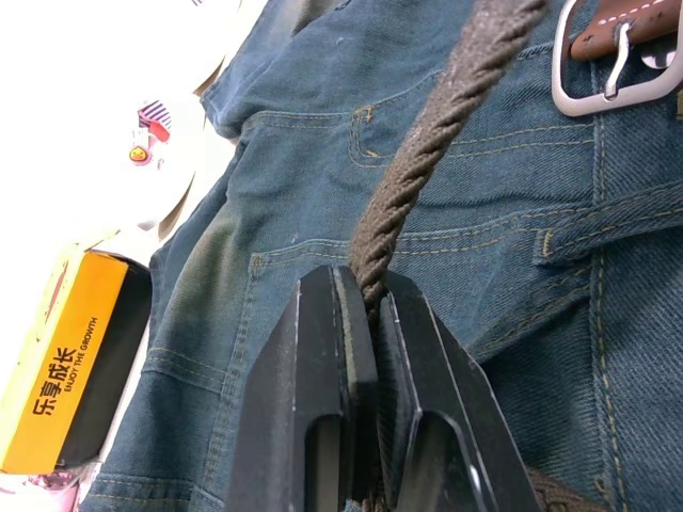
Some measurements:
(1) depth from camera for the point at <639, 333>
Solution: 10.4 cm
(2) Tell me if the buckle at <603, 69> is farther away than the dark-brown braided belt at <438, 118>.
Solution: Yes
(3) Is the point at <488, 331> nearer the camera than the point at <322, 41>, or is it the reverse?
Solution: The point at <488, 331>
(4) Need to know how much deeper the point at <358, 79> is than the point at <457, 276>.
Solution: 9.1 cm
